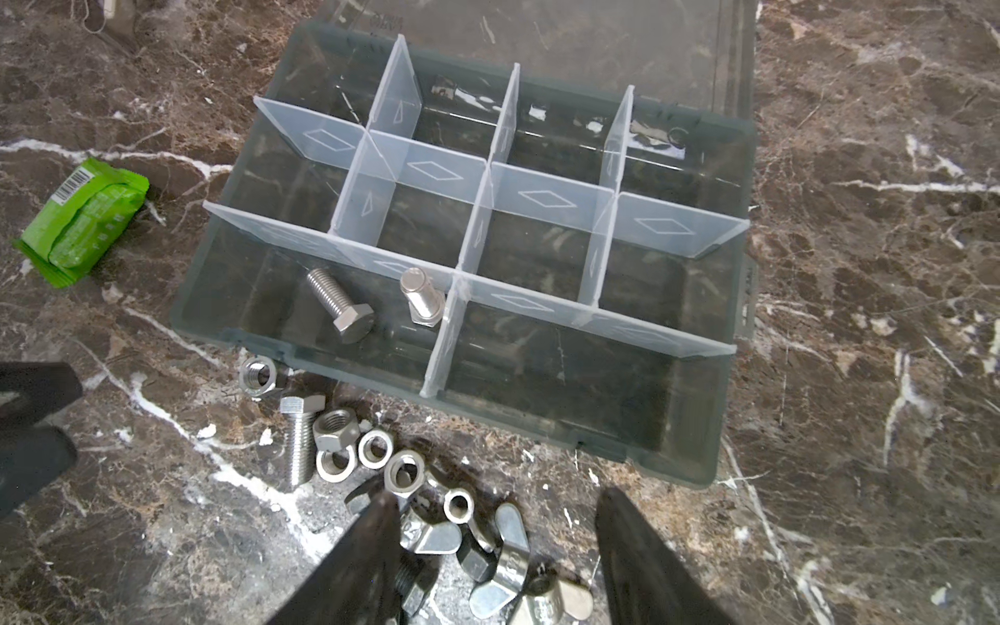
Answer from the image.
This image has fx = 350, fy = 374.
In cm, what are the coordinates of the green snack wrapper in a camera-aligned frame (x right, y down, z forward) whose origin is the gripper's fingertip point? (-27.5, -11.2, 14.1)
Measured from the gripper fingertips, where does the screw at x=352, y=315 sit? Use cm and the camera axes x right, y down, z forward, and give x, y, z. (-8.8, -4.7, 11.8)
